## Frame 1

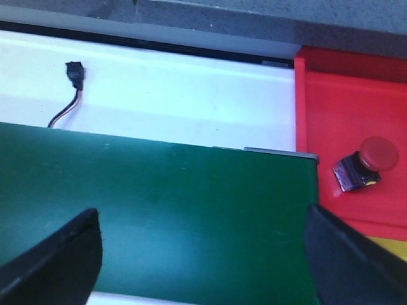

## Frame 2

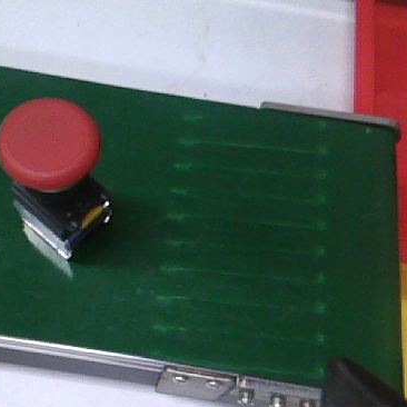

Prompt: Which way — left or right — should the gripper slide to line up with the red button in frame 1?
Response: right

